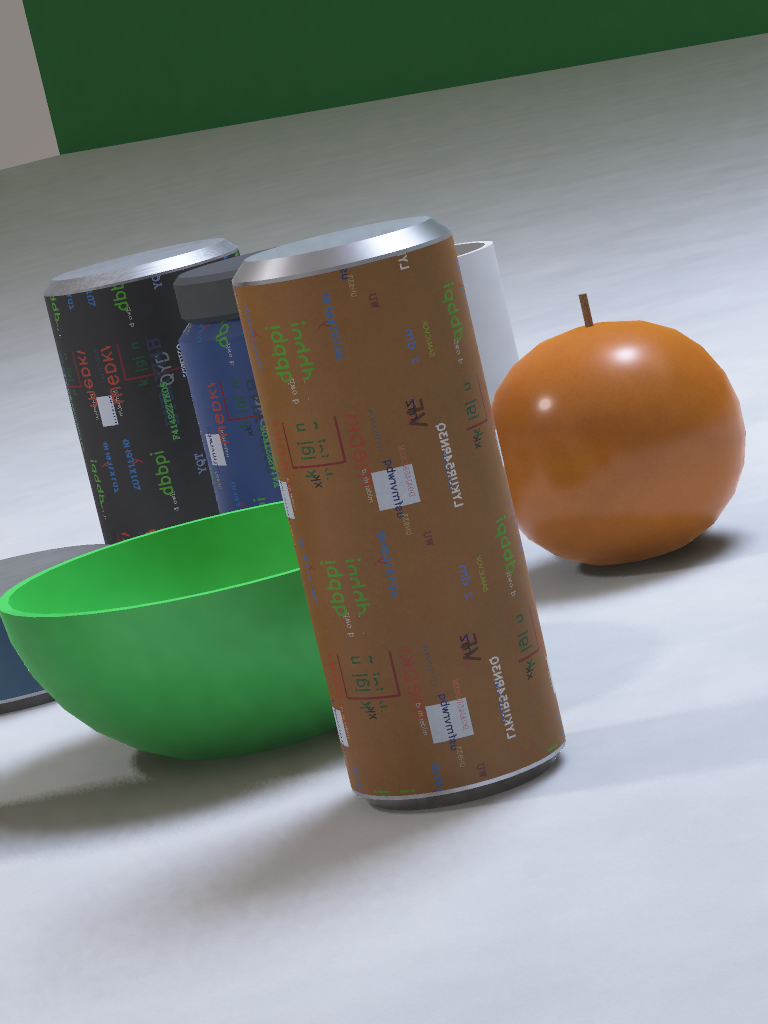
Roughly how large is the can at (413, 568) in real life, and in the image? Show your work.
Real size ≈ 13.7 cm
Opposite edges: (336, 232), (467, 801)
Apparent size = sqrt((467 - 336)^2 + (801 - 232)^2) = 584 px
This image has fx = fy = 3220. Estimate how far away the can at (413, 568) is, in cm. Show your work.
Depth = focal length * real size / apparent size = 3220 * 13.7 / 584 = 75.5 cm
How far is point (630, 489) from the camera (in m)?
0.95
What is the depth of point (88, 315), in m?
1.16
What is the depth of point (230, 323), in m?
1.01
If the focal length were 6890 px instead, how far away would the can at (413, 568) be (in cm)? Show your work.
Depth = focal length * real size / apparent size = 6890 * 13.7 / 584 = 161.6 cm
